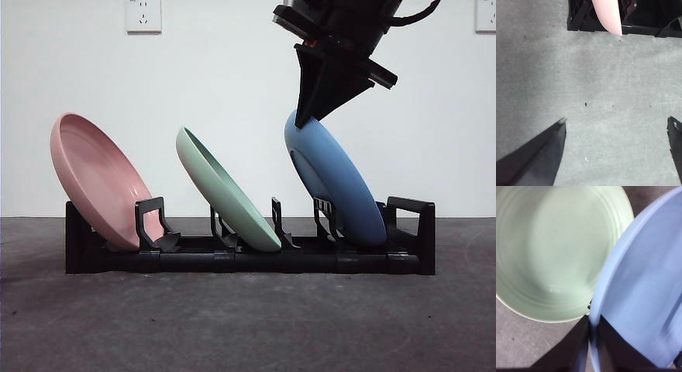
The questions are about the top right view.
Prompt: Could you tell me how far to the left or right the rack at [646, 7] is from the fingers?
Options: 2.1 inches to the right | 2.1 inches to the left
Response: 2.1 inches to the right

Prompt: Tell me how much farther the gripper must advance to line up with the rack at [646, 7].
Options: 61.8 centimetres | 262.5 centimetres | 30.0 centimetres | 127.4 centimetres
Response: 30.0 centimetres

